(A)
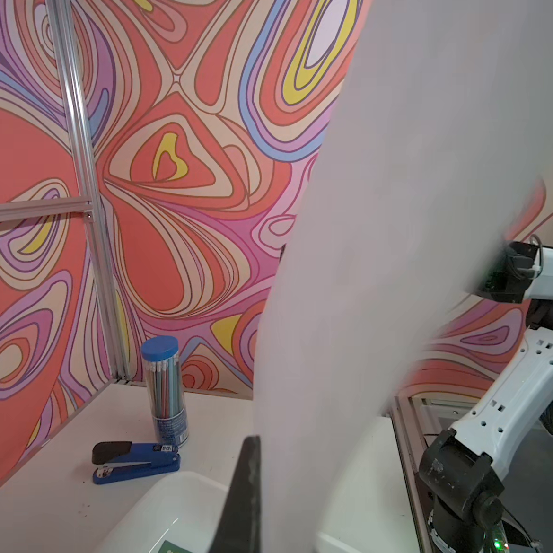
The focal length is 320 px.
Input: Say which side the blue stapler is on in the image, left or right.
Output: Left
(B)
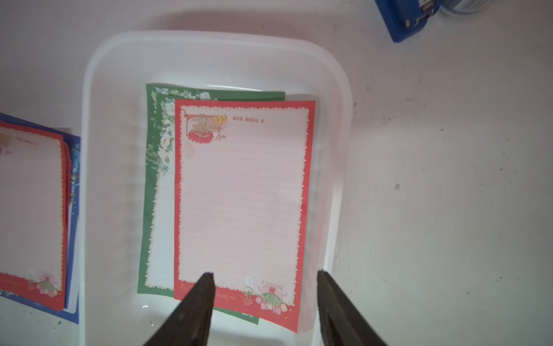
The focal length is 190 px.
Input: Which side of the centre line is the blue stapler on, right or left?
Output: Right
